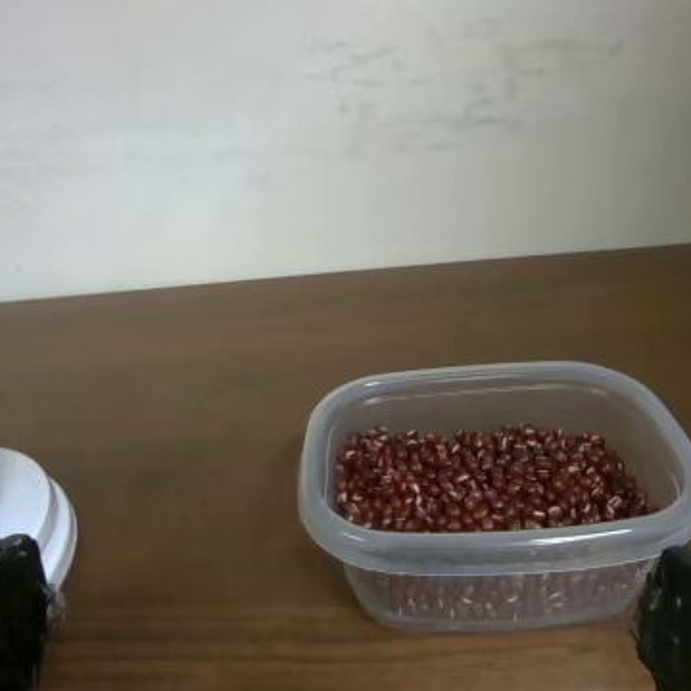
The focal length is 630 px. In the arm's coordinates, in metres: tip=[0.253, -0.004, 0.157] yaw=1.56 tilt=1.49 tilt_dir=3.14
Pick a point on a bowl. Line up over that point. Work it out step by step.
Bowl: at (519, 578)
Going straight down, the gripper lands: below the image
Offset right in the image ≈ 0.050 m
Offset up in the image ≈ 0.098 m
Image right, in the arm's axes = (cos(yaw), sin(yaw)) = (cos(1.56), sin(1.56)) = (0.011, 1.000)
Image up, in the arm's axes = (-sin(yaw), cos(yaw)) = (-1.000, 0.011)
Move = offset right × image right + offset up × image up = 0.050 × (0.011, 1.000) + 0.098 × (-1.000, 0.011) = (-0.097, 0.051) m
Target = tip + move = (0.253, -0.004) + (-0.097, 0.051) = (0.156, 0.047) m
Distance to move = √((-0.097)² + 0.051²) = 0.110 m
Lined up before moving (within 0.02 m)? 0.110 ≥ 0.02, so no
